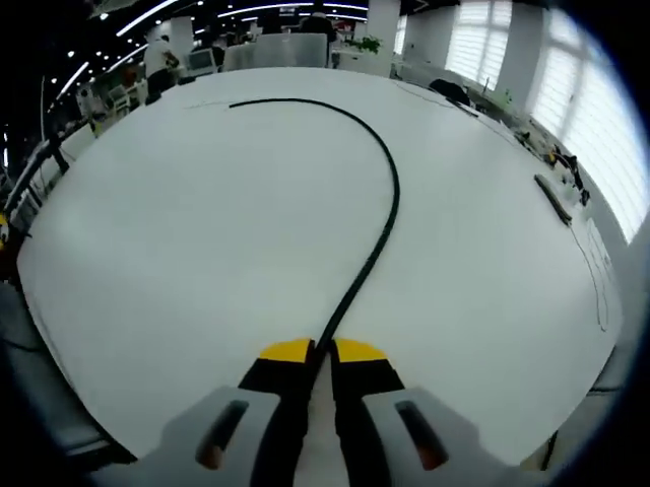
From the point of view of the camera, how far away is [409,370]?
0.383 feet

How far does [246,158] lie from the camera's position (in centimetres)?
23.7

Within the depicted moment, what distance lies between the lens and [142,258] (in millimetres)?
147

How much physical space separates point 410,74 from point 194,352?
359.0cm

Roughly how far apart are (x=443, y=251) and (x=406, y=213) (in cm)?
5.2

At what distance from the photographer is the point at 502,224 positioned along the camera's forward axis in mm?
209

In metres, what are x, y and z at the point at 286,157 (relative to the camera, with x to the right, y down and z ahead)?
(-0.046, -0.106, 0.240)

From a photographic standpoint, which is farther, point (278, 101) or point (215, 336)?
point (278, 101)

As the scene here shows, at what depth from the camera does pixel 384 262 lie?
0.540ft

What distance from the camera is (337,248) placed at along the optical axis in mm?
169

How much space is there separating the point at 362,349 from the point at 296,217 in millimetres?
126

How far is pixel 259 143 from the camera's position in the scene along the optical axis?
259 millimetres

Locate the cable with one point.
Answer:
(391,218)

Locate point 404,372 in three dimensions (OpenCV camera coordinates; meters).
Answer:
(0.052, 0.083, 0.116)

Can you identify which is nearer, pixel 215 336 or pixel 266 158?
pixel 215 336

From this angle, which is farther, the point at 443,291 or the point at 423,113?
the point at 423,113

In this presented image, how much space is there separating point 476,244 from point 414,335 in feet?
0.42

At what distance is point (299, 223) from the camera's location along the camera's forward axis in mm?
181
